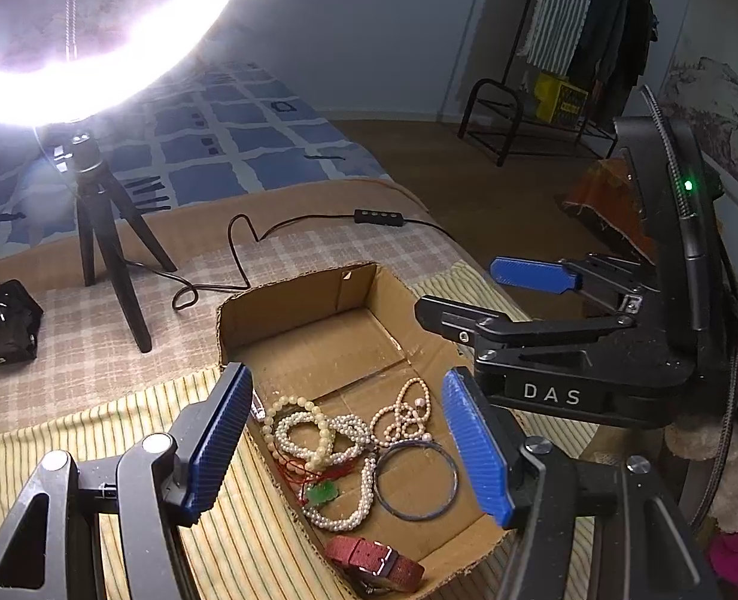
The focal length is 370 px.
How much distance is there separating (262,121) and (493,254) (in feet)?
2.605

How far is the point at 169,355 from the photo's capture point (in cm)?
30.6

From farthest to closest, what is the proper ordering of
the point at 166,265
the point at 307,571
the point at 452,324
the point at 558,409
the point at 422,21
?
the point at 422,21 > the point at 166,265 > the point at 307,571 > the point at 452,324 > the point at 558,409

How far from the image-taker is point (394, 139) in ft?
5.346

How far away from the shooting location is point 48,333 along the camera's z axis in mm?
274

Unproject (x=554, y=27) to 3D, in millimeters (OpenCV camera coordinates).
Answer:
(964, -1325, 1294)

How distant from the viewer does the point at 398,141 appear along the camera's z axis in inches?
64.05

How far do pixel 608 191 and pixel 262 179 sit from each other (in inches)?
55.90

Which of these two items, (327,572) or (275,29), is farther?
(275,29)

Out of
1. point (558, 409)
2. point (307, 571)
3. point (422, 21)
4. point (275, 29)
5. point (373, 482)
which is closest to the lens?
point (558, 409)

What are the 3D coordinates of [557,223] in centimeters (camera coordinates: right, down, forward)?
(80.5, -31.2, 139.9)

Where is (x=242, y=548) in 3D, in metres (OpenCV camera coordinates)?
(-0.087, 0.181, 0.210)

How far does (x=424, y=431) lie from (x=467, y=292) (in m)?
0.195

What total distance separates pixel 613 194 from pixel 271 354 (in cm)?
154.5

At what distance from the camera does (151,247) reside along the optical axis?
33.7cm

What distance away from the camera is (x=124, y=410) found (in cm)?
24.9

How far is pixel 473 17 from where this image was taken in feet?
4.958

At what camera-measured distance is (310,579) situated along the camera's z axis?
206mm

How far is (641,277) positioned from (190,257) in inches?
16.82

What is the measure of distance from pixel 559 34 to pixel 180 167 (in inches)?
74.99

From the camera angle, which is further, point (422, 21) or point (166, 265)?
point (422, 21)

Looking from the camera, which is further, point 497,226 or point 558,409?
point 497,226

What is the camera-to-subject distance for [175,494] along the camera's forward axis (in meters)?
0.066
